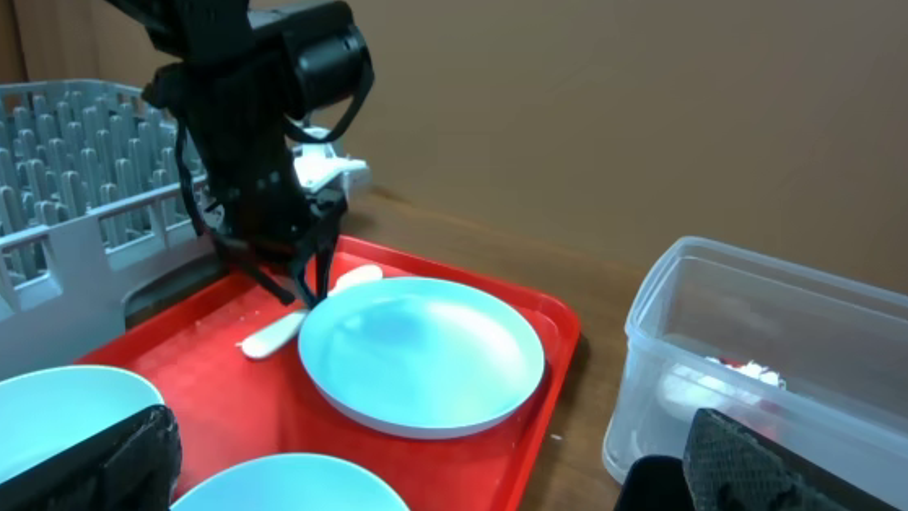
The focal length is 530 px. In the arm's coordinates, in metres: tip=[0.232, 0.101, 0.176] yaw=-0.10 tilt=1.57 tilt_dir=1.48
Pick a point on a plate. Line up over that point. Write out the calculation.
Plate: at (422, 352)
Going straight down, the gripper lands: below the image
Error right in the image ~ 0.007 m
Error up in the image ~ 0.270 m
Image right, in the arm's axes = (cos(yaw), sin(yaw)) = (cos(-0.10), sin(-0.10)) = (0.995, -0.100)
Image up, in the arm's axes = (-sin(yaw), cos(yaw)) = (0.100, 0.995)
Move = error right * image right + error up * image up = 0.007 * (0.995, -0.100) + 0.270 * (0.100, 0.995) = (0.034, 0.268) m
Target = tip + move = (0.232, 0.101) + (0.034, 0.268) = (0.266, 0.369) m
Distance to move = sqrt(0.034**2 + 0.268**2) = 0.270 m
Lined up before moving (within 0.02 m)? 0.270 >= 0.02, so no
